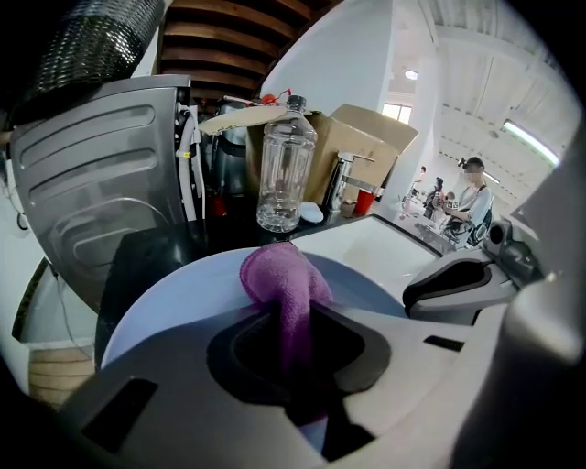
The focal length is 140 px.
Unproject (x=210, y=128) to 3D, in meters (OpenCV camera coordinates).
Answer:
(-0.165, -0.210, 0.207)

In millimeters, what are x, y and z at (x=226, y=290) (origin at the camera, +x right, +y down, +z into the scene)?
(-65, 54, 121)

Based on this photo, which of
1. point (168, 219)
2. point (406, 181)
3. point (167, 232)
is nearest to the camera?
point (167, 232)

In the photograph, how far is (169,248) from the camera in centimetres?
16.2

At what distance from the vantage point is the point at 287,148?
6.85 inches

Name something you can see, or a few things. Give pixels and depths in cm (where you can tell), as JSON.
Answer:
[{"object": "cloth", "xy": [276, 279], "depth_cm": 9.6}, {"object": "plate", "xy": [169, 307]}]

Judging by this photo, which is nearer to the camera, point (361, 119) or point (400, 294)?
point (400, 294)

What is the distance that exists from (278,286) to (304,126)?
21.0 cm

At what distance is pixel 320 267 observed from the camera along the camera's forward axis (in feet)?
0.520

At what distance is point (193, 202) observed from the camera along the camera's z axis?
32.0 centimetres

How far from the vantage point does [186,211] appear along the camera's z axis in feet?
1.024

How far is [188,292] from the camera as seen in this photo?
0.318ft

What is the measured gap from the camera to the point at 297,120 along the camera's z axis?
6.52 inches

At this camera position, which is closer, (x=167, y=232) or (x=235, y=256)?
(x=235, y=256)

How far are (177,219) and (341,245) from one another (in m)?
0.419

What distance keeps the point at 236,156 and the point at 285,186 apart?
3.625 ft

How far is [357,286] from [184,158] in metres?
0.417

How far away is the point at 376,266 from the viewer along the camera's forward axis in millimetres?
258
